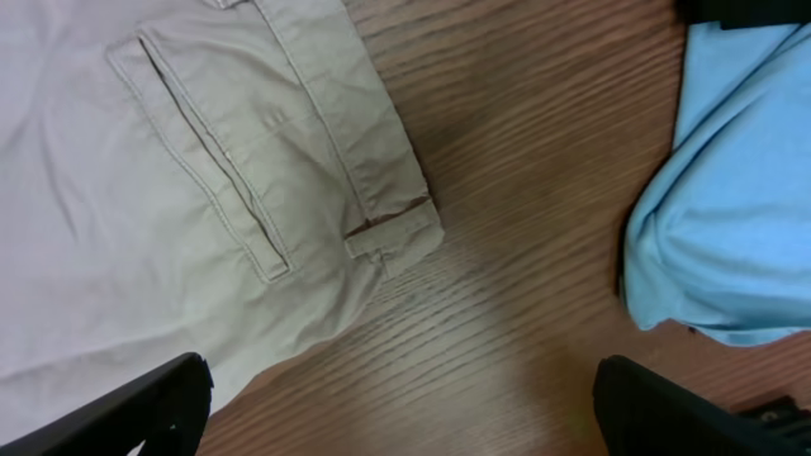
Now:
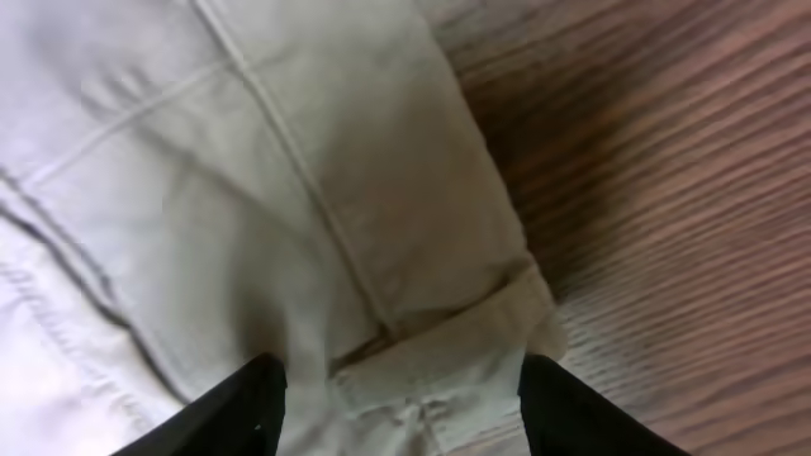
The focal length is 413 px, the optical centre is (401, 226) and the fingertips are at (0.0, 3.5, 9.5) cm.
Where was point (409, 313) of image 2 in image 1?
[378, 215]
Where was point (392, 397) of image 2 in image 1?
[369, 249]
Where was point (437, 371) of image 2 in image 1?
[388, 239]
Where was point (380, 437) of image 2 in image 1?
[363, 268]
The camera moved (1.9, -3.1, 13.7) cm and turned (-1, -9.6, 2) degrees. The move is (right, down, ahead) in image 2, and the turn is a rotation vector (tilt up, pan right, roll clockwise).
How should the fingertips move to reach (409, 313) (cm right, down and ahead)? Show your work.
In image 1: (378, 215)
Lens distortion: small
Corrected for the turn = (378, 215) rotated by (1, 9.6, -2) degrees = (447, 207)
Disparity in y = 207 − 313 = -106 px
Pixels from centre = 207 − 226 = -19 px
Depth = (focal length × move down − pixels from centre × move ahead) / disparity = (413 × (-3.1) − (-19) × 13.7) / (-106) = (-1280.3 − (-260.3)) / (-106) = -1020 / (-106) = 9.6 cm
Right of the camera = (x − centre x) × depth / focal length = (409 − 401) × 9.6 / 413 = 0.2 cm
Down from the camera = (y − centre y) × depth / focal length = (313 − 226) × 9.6 / 413 = 2.0 cm
Offset = (right, down, depth) − fingertips = (0.2, 2.0, 9.6) − (0.0, 3.5, 9.5) = (0.2, -1.5, 0.1) cm
If I closed now, would that point be between the fingertips? maybe
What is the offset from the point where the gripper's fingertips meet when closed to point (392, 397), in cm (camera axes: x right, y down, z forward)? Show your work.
In image 1: (369, 249)
Lens distortion: small
Corrected for the turn = (369, 249) rotated by (1, 9.6, -2) degrees = (439, 242)
Disparity in y = 242 − 397 = -155 px
Pixels from centre = 242 − 226 = 16 px
Depth = (focal length × move down − pixels from centre × move ahead) / disparity = (413 × (-3.1) − 16 × 13.7) / (-155) = (-1280.3 − 219.2) / (-155) = -1499.5 / (-155) = 9.7 cm
Right of the camera = (x − centre x) × depth / focal length = (392 − 401) × 9.7 / 413 = -0.2 cm
Down from the camera = (y − centre y) × depth / focal length = (397 − 226) × 9.7 / 413 = 4.0 cm
Offset = (right, down, depth) − fingertips = (-0.2, 4.0, 9.7) − (0.0, 3.5, 9.5) = (-0.2, 0.5, 0.2) cm
If I closed now, would that point be between the fingertips? yes
